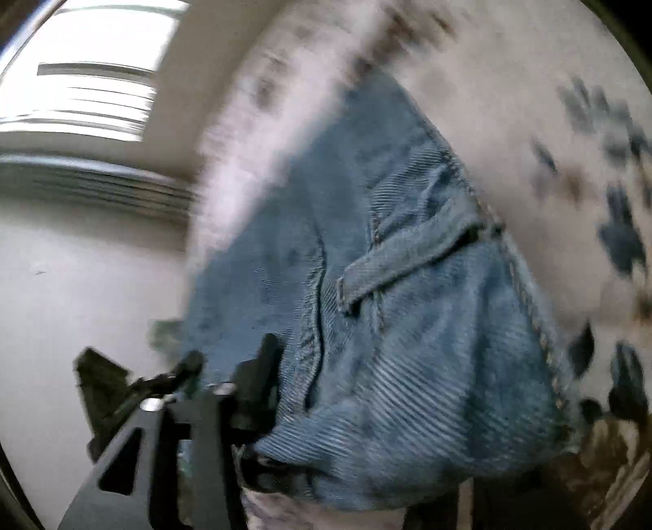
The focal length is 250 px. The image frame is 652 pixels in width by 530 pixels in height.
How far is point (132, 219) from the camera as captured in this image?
161.8cm

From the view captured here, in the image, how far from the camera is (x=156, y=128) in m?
1.178

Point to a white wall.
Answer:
(82, 294)

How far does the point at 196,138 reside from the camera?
1362 mm

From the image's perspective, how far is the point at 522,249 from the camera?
9.9 cm

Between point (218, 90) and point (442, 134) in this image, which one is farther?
point (218, 90)

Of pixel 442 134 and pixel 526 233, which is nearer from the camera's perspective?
pixel 526 233

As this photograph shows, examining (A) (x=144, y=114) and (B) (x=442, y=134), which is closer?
(B) (x=442, y=134)

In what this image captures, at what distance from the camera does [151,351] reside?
55.06 inches

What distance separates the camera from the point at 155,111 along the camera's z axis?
41.88 inches

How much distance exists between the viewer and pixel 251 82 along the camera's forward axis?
61.4 centimetres

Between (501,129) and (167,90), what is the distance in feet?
5.606

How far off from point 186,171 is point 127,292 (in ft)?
3.348

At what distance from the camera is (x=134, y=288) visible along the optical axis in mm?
1475

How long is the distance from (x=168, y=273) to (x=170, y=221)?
0.476m

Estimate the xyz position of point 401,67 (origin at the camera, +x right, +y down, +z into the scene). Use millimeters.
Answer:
(74, -200, 169)

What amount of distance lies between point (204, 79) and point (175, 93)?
0.684 feet

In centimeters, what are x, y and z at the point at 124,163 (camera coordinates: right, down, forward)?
(-151.5, -85.5, 130.8)
